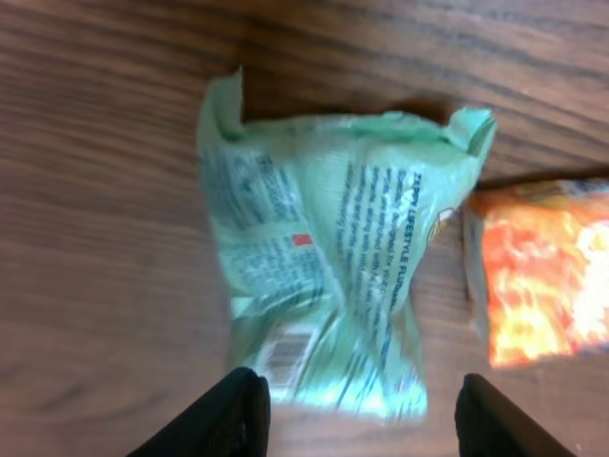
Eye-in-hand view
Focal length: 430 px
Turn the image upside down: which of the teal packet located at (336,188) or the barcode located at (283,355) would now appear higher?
the barcode
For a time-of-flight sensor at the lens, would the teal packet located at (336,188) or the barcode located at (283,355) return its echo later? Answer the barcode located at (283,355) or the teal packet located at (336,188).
the barcode
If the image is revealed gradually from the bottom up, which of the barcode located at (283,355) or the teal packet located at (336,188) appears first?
the barcode
